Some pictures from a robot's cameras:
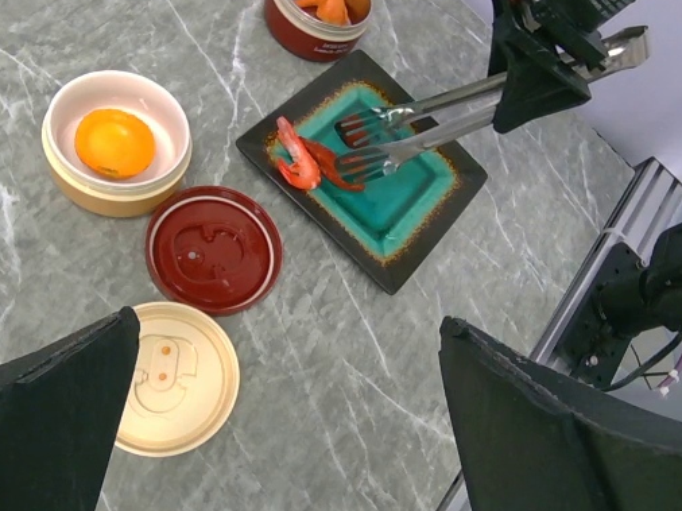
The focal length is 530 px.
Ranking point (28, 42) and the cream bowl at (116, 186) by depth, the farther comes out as point (28, 42).
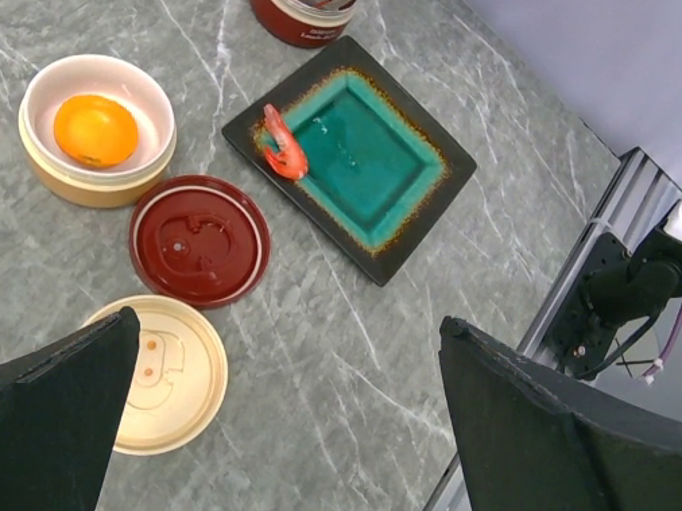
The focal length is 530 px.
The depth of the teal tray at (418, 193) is 0.56 meters.
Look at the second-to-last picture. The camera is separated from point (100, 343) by 0.12 meters.
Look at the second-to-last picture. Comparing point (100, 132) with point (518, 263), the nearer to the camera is point (100, 132).
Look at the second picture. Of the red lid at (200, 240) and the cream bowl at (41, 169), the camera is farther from the red lid.
